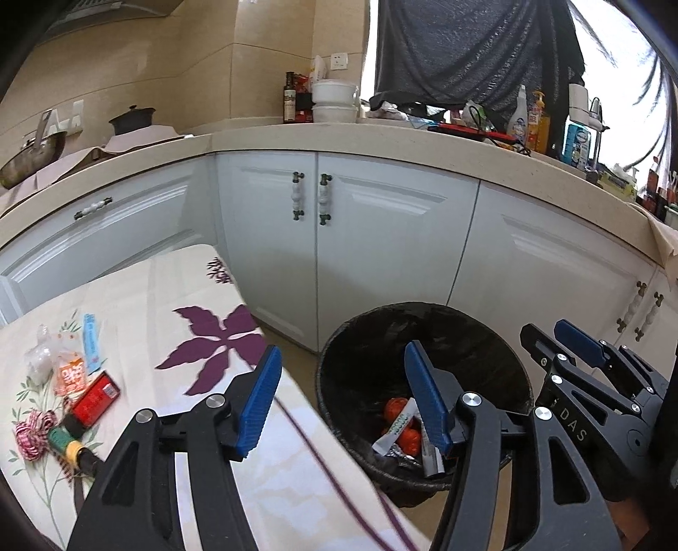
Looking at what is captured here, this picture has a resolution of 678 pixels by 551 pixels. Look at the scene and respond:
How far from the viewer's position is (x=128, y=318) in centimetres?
22.0

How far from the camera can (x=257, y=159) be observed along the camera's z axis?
0.603 m

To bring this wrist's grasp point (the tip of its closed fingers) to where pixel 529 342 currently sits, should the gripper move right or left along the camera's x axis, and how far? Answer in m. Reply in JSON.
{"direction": "right", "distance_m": 0.128}

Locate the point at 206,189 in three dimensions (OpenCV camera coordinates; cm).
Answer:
(-43.2, -30.1, 70.3)

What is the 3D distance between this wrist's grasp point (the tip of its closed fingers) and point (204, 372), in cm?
12.9

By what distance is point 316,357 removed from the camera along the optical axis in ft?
2.908

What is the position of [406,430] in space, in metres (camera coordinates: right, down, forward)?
(0.092, 0.212, 0.328)

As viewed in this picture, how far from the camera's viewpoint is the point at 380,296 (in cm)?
61.6

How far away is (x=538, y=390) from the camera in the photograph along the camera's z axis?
1.556 ft

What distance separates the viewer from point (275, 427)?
0.152 metres

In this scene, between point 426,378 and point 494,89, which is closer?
point 426,378

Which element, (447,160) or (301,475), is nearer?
(301,475)

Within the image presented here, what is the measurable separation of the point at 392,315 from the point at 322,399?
17.9cm

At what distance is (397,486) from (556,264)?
44.4 cm

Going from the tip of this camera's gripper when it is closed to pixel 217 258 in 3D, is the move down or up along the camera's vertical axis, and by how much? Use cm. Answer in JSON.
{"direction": "up", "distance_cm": 7.1}

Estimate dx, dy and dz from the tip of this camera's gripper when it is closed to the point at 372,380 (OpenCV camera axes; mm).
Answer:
(48, 118, 264)

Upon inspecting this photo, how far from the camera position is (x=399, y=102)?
774mm

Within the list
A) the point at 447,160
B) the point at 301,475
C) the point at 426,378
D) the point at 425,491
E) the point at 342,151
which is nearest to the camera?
the point at 426,378

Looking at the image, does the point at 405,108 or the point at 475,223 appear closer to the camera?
the point at 475,223

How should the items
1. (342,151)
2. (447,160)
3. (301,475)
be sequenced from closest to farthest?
(301,475)
(447,160)
(342,151)

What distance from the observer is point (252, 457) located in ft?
0.432

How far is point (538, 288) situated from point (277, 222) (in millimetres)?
641

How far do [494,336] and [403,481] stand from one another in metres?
0.248

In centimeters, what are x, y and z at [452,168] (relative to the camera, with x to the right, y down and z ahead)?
(18.3, -19.3, 37.3)

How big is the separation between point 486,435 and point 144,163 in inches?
30.86

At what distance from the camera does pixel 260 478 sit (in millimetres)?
120

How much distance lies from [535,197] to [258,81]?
976mm
